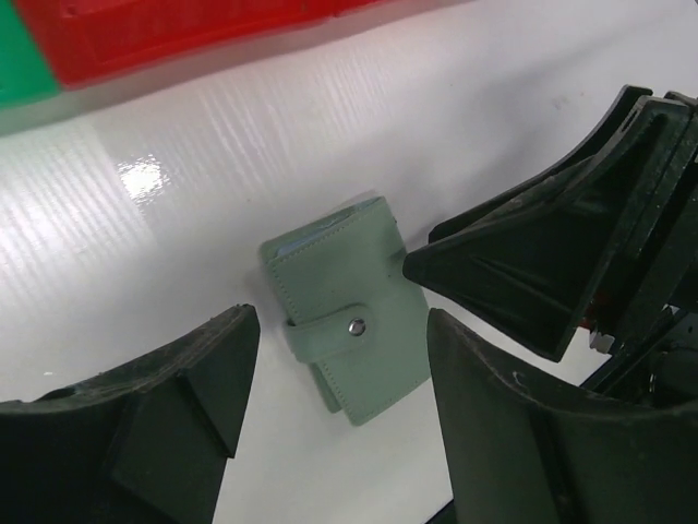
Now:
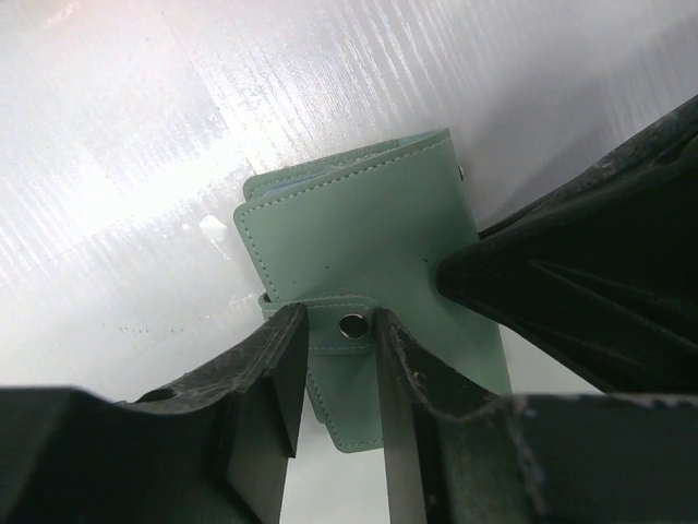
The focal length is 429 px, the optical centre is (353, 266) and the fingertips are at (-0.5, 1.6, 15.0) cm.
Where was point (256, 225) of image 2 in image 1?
[284, 272]
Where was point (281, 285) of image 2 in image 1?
[304, 312]
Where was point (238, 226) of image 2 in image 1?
[269, 276]
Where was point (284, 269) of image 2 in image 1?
[304, 299]
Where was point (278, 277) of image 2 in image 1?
[301, 307]
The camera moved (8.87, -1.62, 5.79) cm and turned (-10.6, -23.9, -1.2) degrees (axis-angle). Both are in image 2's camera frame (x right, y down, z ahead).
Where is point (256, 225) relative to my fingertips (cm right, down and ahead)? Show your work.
Match in image 1: (284, 272)
Lens distortion: small
Corrected for the turn = (284, 272) rotated by (10.6, 23.9, 1.2) degrees = (468, 190)
Shift in x = 468 − 256 = 212 px
Pixels from centre = 468 − 353 = 115 px
Depth = (focal length × move right − pixels from centre × move ahead) / shift = (429 × 8.87 − 115 × 5.79) / 212 = (3805.23 − 665.85) / 212 = 3139.38 / 212 = 14.8 cm
Right of the camera = (x − centre x) × depth / focal length = (256 − 353) × 14.8 / 429 = -3.3 cm
Down from the camera = (y − centre y) × depth / focal length = (225 − 266) × 14.8 / 429 = -1.4 cm
Offset = (right, down, depth) − fingertips = (-3.3, -1.4, 14.8) − (-0.5, 1.6, 15.0) = (-2.8, -3.0, -0.2) cm
Between the fingers? no
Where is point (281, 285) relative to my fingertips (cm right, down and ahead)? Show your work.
Match in image 1: (304, 312)
Lens distortion: small
Corrected for the turn = (304, 312) rotated by (10.6, 23.9, 1.2) degrees = (488, 232)
Shift in x = 488 − 281 = 207 px
Pixels from centre = 488 − 353 = 135 px
Depth = (focal length × move right − pixels from centre × move ahead) / shift = (429 × 8.87 − 135 × 5.79) / 207 = (3805.23 − 781.65) / 207 = 3023.58 / 207 = 14.6 cm
Right of the camera = (x − centre x) × depth / focal length = (281 − 353) × 14.6 / 429 = -2.5 cm
Down from the camera = (y − centre y) × depth / focal length = (285 − 266) × 14.6 / 429 = 0.6 cm
Offset = (right, down, depth) − fingertips = (-2.5, 0.6, 14.6) − (-0.5, 1.6, 15.0) = (-2.0, -1.0, -0.4) cm
Between the fingers? maybe
